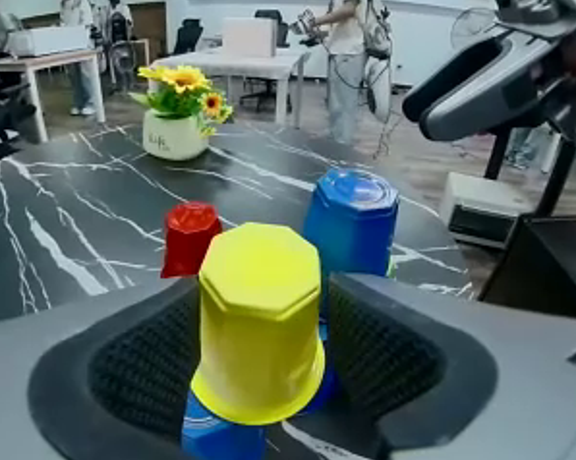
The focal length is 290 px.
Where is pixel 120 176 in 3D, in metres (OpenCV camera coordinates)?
(-0.280, -0.076, 0.443)

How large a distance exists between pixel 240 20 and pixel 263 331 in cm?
194.1

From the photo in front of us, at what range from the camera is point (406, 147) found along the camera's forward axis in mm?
2661

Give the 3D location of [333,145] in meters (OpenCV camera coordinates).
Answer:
(0.101, -0.177, 0.612)

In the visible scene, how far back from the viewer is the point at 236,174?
0.488 meters

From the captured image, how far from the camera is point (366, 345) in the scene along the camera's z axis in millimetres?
88

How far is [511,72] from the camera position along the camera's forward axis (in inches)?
5.56

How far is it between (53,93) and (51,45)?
2110 mm

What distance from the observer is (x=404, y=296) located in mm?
81

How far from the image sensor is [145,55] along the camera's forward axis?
4.450 meters

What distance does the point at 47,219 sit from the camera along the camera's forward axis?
1.106 feet

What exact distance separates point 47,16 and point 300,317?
689.0 centimetres

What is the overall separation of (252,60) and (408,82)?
4106 mm

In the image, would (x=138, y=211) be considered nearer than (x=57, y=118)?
Yes

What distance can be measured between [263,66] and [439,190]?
1559 mm

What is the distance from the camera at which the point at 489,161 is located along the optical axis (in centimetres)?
152.0

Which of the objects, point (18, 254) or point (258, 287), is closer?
point (258, 287)

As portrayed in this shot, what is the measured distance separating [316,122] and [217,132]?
2603 mm

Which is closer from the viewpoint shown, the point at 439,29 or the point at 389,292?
the point at 389,292

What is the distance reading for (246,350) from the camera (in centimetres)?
11.6

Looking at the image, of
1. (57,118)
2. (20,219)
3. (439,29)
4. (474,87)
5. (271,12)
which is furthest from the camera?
(439,29)

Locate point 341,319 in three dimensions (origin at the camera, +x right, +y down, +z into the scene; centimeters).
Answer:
(1.7, 3.0, 10.0)

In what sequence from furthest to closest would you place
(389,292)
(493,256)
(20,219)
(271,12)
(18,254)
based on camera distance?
(271,12), (493,256), (20,219), (18,254), (389,292)
